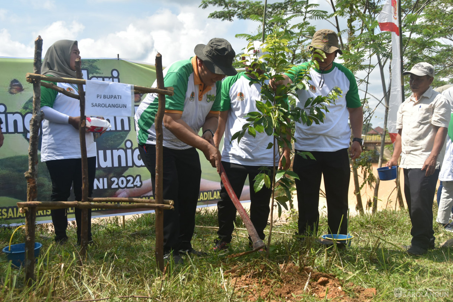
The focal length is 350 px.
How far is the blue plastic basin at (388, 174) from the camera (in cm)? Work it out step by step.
Edge pixels: (376, 169), (398, 167)
True size ~ 22.3 cm
Size in the image = sqrt((398 - 376)**2 + (169 - 167)**2) = 22 px
Depth = focal length * true size / size in the image = 350 * 22.3 / 22 = 354.8 cm
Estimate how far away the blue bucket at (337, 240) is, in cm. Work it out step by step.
Edge pixels: (321, 236), (350, 242)
True size ~ 25.8 cm
Size in the image = sqrt((350 - 321)**2 + (242 - 236)**2) = 30 px
Depth = focal length * true size / size in the image = 350 * 25.8 / 30 = 301.0 cm
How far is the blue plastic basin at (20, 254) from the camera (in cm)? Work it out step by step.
Edge pixels: (7, 259), (39, 243)
True size ~ 25.0 cm
Size in the image = sqrt((39 - 7)**2 + (259 - 243)**2) = 36 px
Depth = focal length * true size / size in the image = 350 * 25.0 / 36 = 243.1 cm
